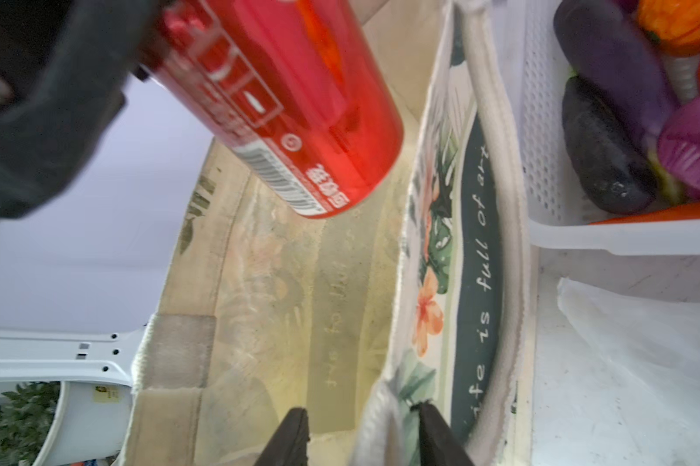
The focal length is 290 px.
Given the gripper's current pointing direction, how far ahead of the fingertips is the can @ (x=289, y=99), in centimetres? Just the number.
3.3
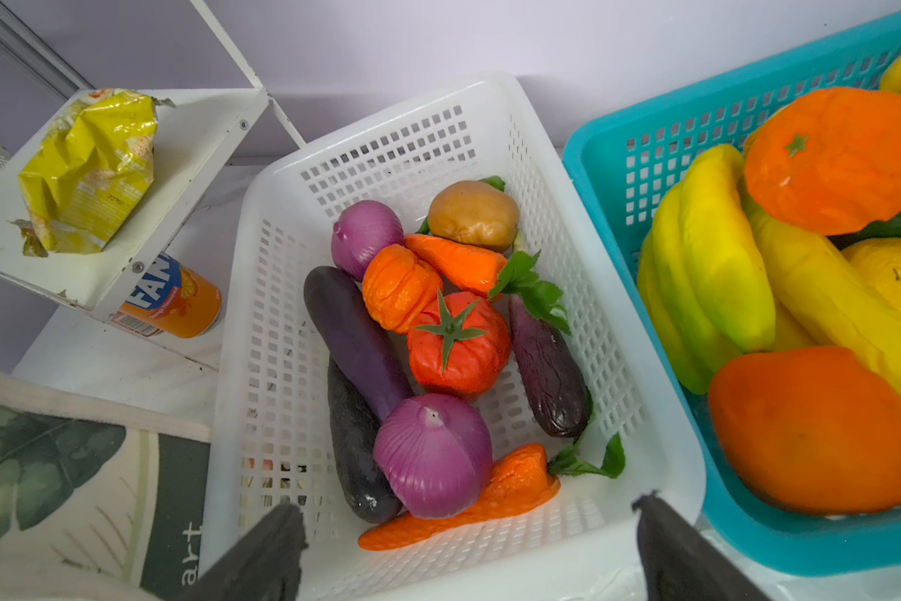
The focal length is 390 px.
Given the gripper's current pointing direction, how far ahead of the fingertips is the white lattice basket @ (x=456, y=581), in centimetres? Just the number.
4.3
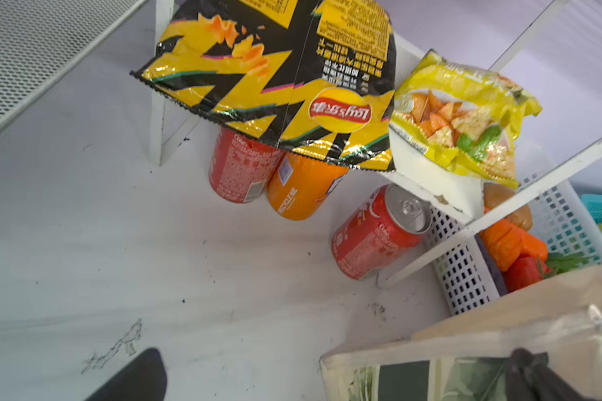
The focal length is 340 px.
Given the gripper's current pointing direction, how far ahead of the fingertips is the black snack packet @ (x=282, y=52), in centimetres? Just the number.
21.7
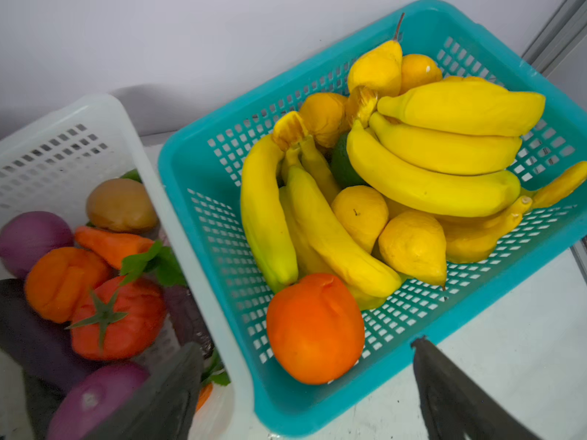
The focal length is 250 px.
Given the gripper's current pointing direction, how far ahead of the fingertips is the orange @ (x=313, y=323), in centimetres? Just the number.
5.8
